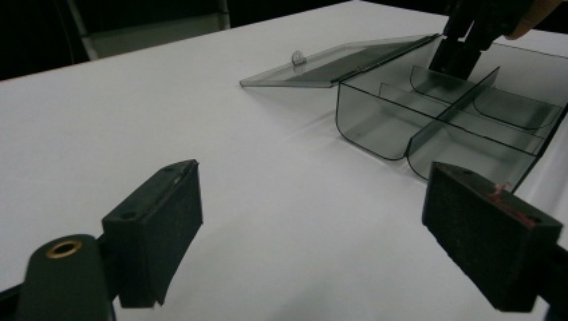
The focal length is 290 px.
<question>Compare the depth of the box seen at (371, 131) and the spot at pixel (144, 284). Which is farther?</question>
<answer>The box seen at (371, 131)</answer>
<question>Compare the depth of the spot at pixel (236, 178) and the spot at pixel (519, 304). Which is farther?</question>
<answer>The spot at pixel (236, 178)</answer>
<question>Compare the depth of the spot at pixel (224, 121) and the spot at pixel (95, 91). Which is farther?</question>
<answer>The spot at pixel (95, 91)</answer>
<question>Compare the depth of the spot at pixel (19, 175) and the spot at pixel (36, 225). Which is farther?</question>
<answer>The spot at pixel (19, 175)</answer>
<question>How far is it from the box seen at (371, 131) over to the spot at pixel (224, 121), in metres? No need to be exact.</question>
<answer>0.13 meters</answer>
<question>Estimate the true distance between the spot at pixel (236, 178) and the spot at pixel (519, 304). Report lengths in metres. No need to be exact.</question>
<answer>0.17 meters</answer>
